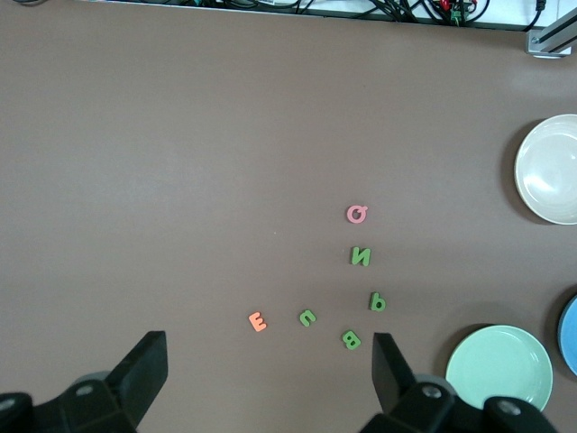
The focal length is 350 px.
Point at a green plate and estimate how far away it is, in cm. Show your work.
Position in the image: (501, 361)
Endpoints: (448, 365), (551, 368)
Apparent size = sqrt((551 - 448)**2 + (368 - 365)**2) = 103 px
Real size ~ 18.6 cm
Distance = focal length * real size / apparent size = 350 * 18.6 / 103 = 63.2 cm
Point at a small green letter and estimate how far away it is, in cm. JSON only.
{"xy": [349, 337], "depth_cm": 63.0}
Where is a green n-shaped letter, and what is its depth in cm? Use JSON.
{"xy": [359, 256], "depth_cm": 62.8}
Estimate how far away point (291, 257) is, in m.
0.628
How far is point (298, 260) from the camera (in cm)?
62.8
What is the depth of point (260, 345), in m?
0.628
